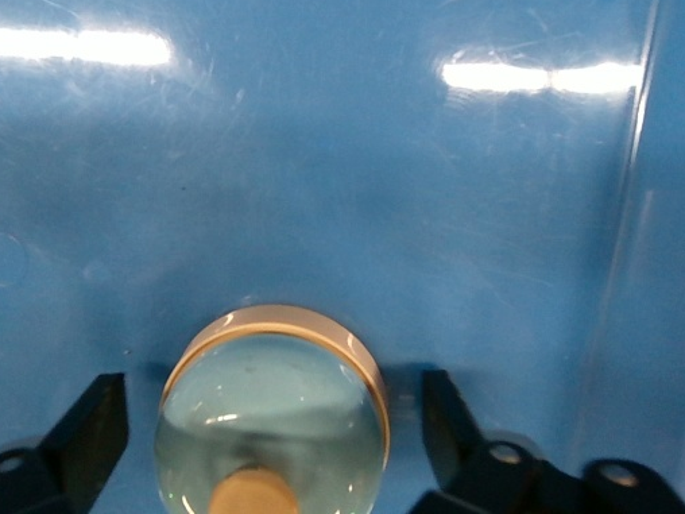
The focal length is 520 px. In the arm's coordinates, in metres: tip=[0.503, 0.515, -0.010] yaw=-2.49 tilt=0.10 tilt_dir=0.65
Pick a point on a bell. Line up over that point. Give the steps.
Bell: pixel (278, 373)
Going straight down, the gripper lands at: (273, 382)
Offset right in the picture: about 0.008 m
Offset up in the picture: about 0.022 m
Picture right, in the arm's axes = (cos(yaw), sin(yaw)) = (cos(-2.49), sin(-2.49)) = (-0.795, -0.606)
Picture up, in the arm's axes = (-sin(yaw), cos(yaw)) = (0.606, -0.795)
Move = offset right * picture right + offset up * picture up = 0.008 * (-0.795, -0.606) + 0.022 * (0.606, -0.795) = (0.007, -0.022) m
New position = tip + move = (0.503, 0.515) + (0.007, -0.022) = (0.510, 0.493) m
Distance to move = sqrt(0.007^2 + (-0.022)^2) = 0.023 m
Lined up before the move (within 0.02 m)? 0.023 >= 0.02, so no
